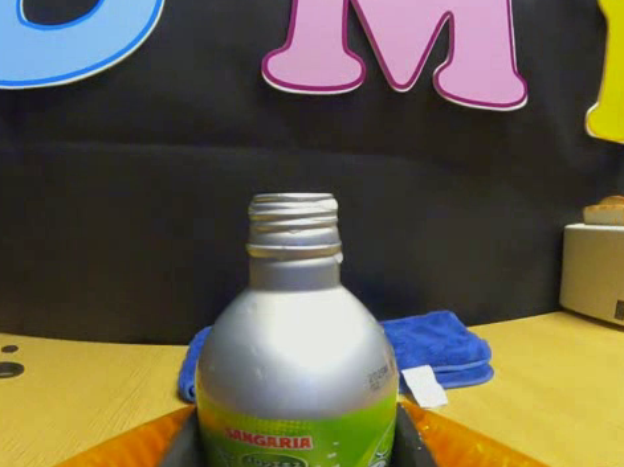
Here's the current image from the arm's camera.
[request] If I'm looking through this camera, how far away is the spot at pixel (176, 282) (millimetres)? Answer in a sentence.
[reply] The depth is 487 millimetres.
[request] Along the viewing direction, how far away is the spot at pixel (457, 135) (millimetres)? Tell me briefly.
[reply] Roughly 511 millimetres from the viewpoint.
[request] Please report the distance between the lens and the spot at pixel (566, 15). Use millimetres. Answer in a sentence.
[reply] The spot at pixel (566, 15) sits about 509 millimetres away.
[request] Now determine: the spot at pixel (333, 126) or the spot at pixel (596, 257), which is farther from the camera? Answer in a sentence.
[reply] The farther one is the spot at pixel (596, 257).
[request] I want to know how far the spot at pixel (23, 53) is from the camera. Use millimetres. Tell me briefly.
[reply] Approximately 356 millimetres.
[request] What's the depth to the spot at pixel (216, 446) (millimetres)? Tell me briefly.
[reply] Somewhere near 111 millimetres.
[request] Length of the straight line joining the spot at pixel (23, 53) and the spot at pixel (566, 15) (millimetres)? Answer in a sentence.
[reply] That's roughly 777 millimetres.
